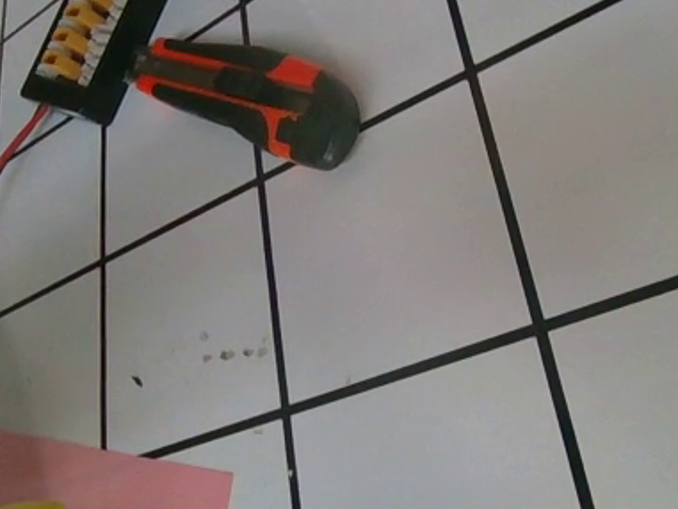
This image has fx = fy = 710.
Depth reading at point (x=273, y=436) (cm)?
around 25.8 centimetres
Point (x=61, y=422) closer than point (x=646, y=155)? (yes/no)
no
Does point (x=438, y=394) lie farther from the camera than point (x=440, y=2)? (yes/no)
no
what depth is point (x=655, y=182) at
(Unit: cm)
around 20.5 centimetres
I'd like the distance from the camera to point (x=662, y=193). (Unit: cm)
around 20.3 centimetres
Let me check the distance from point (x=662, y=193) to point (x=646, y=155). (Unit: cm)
around 1.4 centimetres
